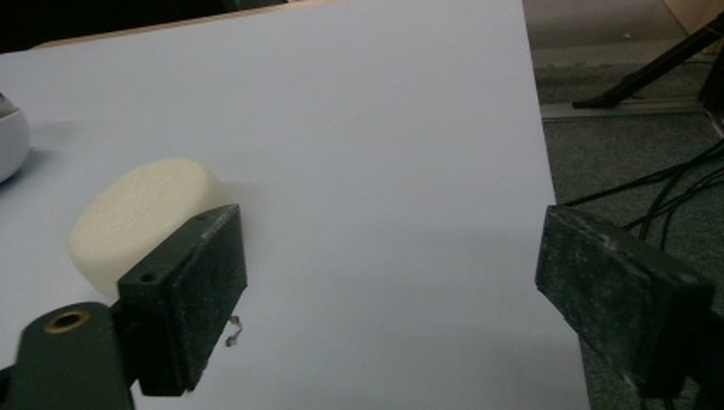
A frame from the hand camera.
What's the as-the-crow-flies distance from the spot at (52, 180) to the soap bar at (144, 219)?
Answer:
Straight line: 17.4 cm.
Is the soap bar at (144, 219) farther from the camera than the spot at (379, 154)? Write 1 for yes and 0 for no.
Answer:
0
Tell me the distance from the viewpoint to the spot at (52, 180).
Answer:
Around 25.8 cm.
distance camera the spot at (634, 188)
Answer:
Around 102.4 cm.
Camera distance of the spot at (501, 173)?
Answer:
About 16.6 cm.
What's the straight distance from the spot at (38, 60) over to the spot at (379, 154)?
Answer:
Around 59.3 cm.
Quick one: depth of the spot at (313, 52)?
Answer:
I'd say 31.4 cm.
